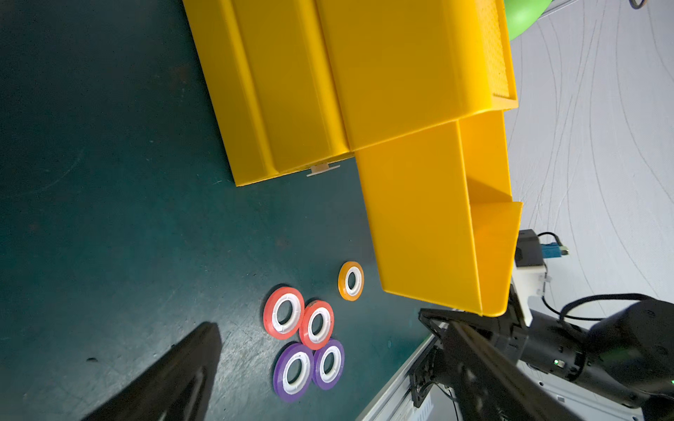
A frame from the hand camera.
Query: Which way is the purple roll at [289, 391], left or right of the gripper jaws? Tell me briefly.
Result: Pretty sure it's left.
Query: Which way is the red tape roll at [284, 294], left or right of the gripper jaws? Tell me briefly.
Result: Pretty sure it's left.
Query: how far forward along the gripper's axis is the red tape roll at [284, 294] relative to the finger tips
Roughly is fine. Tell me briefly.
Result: Around 5 in to go.
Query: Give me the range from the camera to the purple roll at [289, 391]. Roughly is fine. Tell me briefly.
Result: The purple roll at [289, 391] sits about 10 in away.
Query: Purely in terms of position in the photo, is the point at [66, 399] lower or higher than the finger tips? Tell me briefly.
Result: The point at [66, 399] is lower in the photo.
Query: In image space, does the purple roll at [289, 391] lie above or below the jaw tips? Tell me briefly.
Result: The purple roll at [289, 391] appears below the jaw tips in the shot.
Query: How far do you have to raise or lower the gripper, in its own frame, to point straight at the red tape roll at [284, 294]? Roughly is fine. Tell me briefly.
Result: Move 5 in down.
